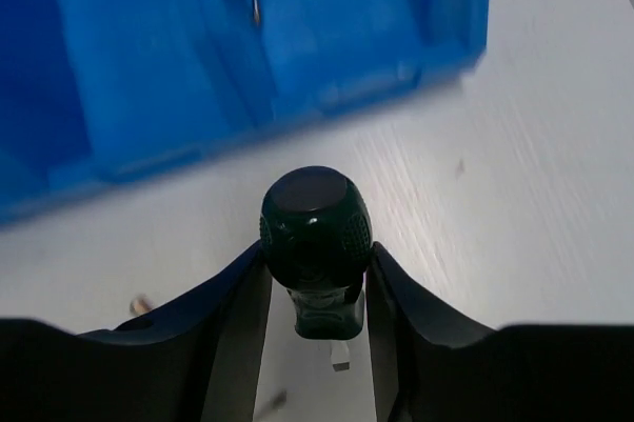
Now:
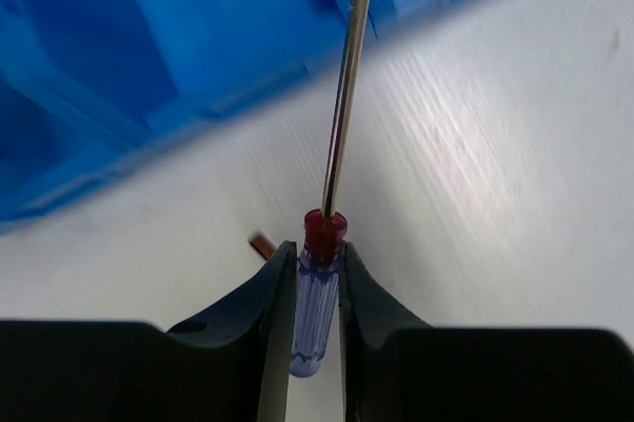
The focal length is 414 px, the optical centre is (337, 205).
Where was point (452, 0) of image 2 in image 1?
[333, 115]
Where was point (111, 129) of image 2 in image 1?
[9, 178]
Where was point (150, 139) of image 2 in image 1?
[48, 192]
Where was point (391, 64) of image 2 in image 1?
[283, 158]
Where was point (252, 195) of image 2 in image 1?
[143, 255]
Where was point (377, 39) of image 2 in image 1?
[273, 136]
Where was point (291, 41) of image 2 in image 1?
[201, 126]
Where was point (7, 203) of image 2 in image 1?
out of view
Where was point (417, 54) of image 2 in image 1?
[305, 153]
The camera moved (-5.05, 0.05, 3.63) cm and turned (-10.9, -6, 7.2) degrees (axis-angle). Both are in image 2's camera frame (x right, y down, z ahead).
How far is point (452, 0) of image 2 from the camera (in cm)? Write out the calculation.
Same point in image 1: (333, 115)
Lens distortion: small
Without the rotation = (333, 115) rotated by (10.9, 6, -7.2) degrees = (360, 26)
Disparity in x = 360 - 452 = -92 px
Pixels from centre = 360 - 337 = 23 px
Depth = (focal length * move right - pixels from centre * move ahead) / disparity = (414 * (-5.05) - 23 * 3.63) / (-92) = (-2090.7 - 83.49) / (-92) = -2174.19 / (-92) = 23.6 cm
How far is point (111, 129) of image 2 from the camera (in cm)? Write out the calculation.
Same point in image 1: (9, 178)
Lens distortion: small
Without the rotation = (9, 178) rotated by (10.9, 6, -7.2) degrees = (63, 139)
Disparity in x = 63 - 111 = -48 px
Pixels from centre = 63 - 337 = -274 px
Depth = (focal length * move right - pixels from centre * move ahead) / disparity = (414 * (-5.05) - (-274) * 3.63) / (-48) = (-2090.7 - (-994.62)) / (-48) = -1096.08 / (-48) = 22.8 cm
